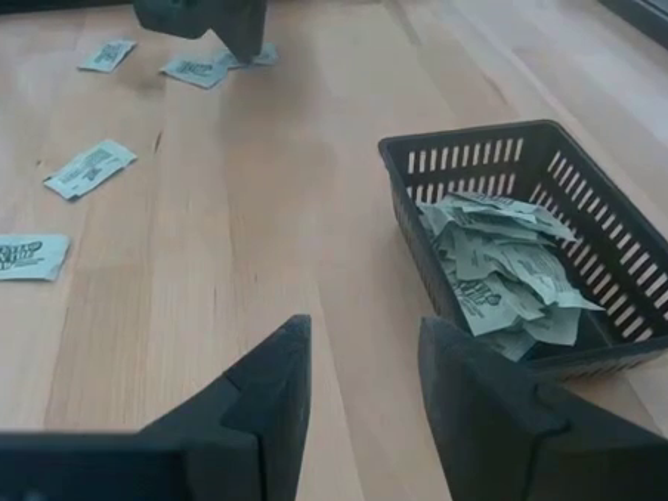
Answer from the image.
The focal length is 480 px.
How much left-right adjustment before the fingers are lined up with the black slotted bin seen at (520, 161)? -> 11.3 centimetres right
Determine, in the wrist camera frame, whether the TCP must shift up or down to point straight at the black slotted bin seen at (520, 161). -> up
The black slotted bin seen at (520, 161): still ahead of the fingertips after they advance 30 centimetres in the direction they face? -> no
